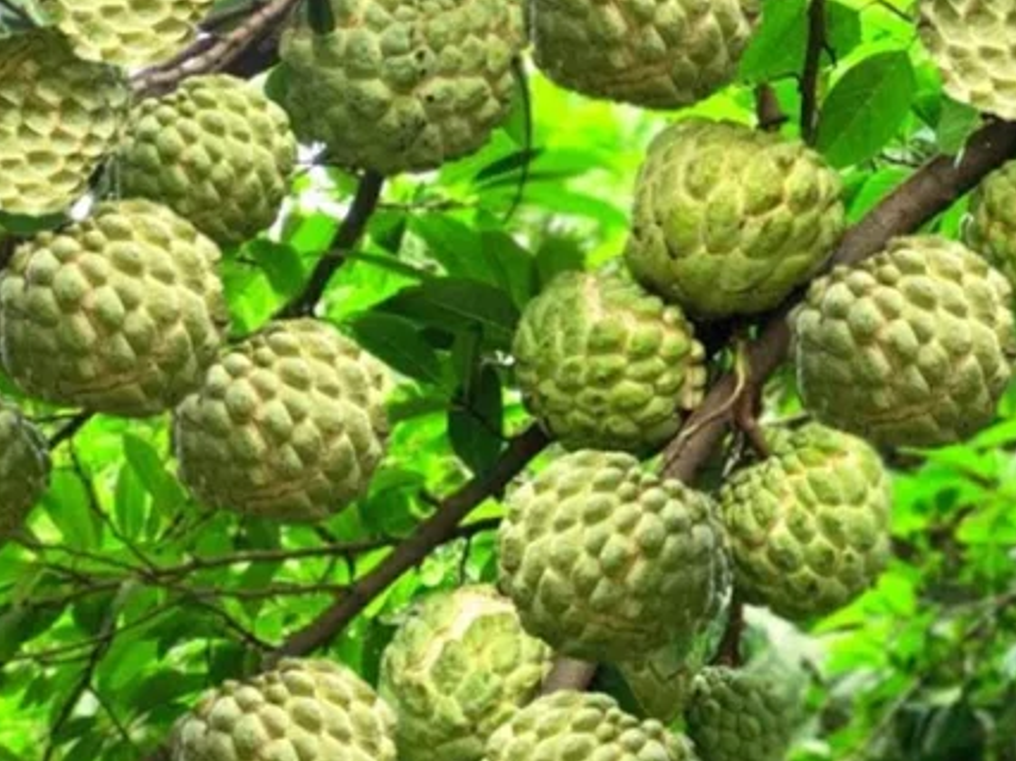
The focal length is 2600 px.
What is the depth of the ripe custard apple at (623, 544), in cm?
122.1
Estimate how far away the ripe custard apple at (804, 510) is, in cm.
135.8
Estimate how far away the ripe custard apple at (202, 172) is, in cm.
127.4
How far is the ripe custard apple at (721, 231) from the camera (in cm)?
129.4
